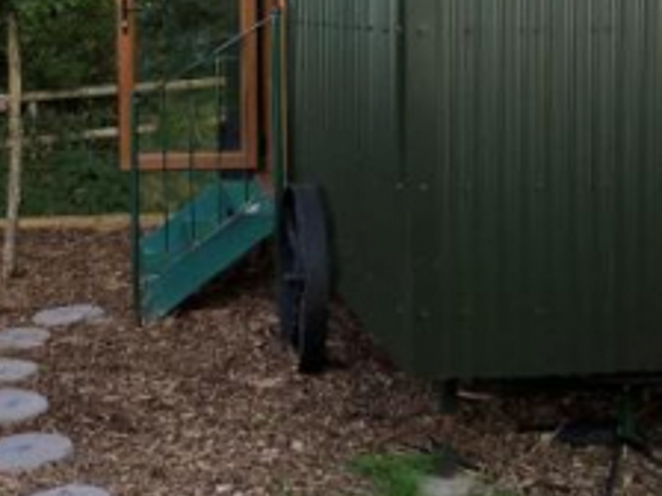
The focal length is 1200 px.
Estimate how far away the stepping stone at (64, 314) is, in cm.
577.0
